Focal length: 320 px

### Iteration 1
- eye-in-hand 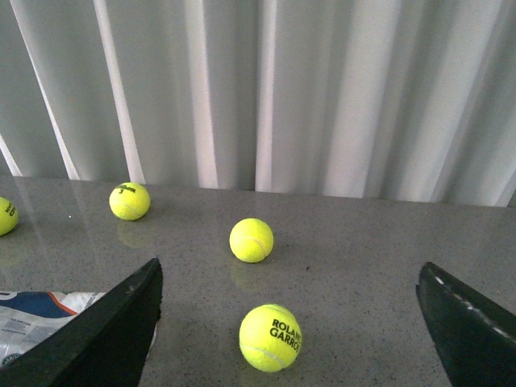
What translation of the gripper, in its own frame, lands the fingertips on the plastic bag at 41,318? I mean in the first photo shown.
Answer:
246 millimetres to the left, 220 millimetres down, 158 millimetres forward

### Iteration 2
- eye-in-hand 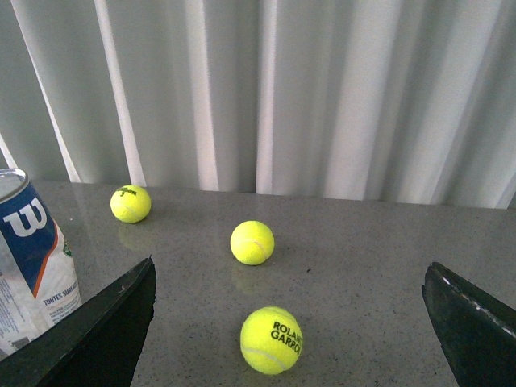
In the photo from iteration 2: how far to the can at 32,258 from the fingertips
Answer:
243 millimetres
